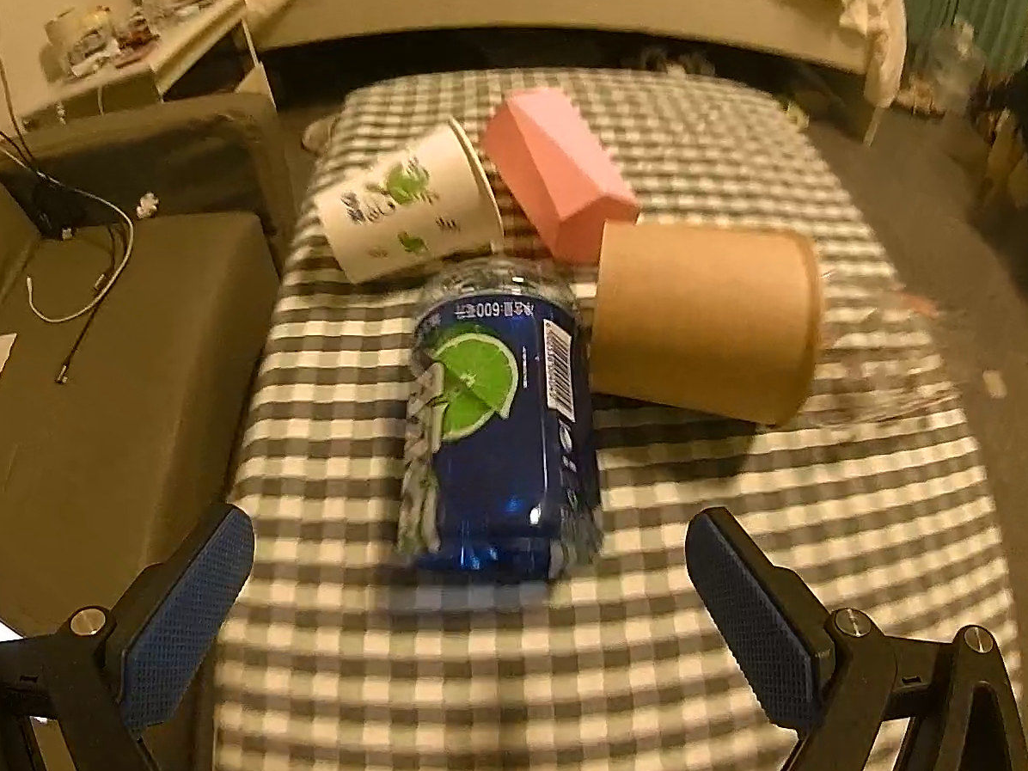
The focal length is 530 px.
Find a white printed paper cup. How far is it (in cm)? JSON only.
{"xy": [423, 204], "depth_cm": 23.7}
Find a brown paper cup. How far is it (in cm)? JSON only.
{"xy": [704, 316], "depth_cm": 17.4}
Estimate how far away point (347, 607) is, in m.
0.187
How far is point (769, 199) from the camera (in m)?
0.308
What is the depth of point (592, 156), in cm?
25.4
